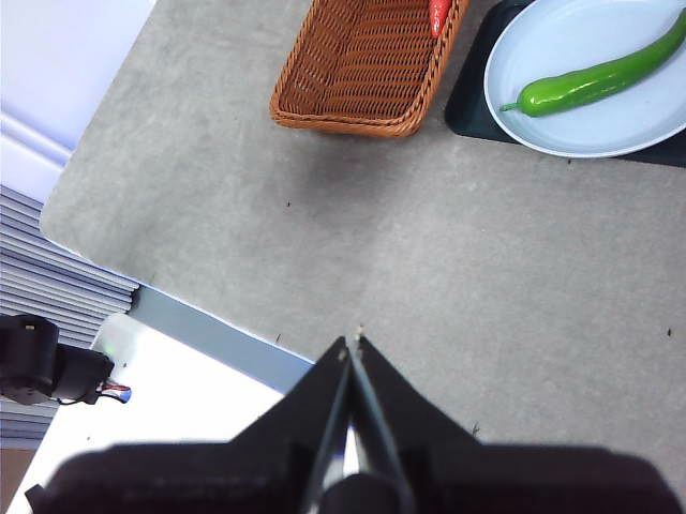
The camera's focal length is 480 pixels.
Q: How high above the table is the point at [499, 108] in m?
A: 0.02
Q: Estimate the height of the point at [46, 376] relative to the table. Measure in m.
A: 0.10
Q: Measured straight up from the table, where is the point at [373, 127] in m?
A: 0.06
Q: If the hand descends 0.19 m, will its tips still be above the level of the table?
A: yes
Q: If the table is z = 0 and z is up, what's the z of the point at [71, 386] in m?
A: 0.05
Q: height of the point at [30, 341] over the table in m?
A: 0.12
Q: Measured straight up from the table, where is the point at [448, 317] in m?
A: 0.00
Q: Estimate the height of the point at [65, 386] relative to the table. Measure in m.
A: 0.05
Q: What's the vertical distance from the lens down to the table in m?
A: 0.42
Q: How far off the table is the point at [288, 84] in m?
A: 0.06
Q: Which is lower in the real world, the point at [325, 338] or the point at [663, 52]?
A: point at [325, 338]
